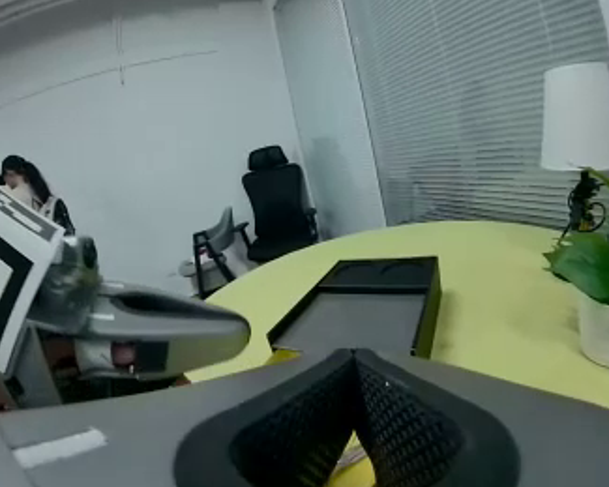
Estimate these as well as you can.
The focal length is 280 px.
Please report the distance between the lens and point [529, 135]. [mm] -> ~585 mm.
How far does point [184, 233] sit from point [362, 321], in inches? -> ~91.8 in.
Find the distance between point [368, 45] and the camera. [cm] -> ~108.1 cm.
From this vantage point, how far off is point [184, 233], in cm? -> ~243.4 cm.
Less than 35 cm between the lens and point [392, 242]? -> No.
